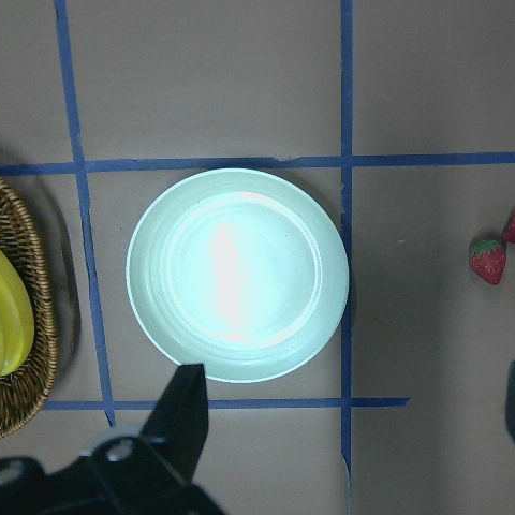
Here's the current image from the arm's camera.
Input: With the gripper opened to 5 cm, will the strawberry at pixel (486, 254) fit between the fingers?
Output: yes
